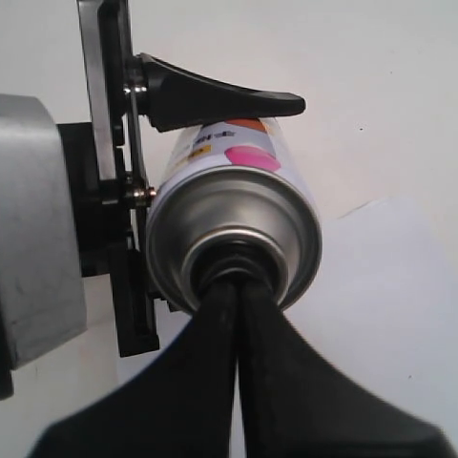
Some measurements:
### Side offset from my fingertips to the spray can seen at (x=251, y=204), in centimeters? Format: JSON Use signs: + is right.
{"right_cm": 0.5}

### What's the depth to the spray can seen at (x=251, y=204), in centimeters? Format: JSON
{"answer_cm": 14.8}

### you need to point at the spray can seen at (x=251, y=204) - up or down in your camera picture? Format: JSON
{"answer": "up"}

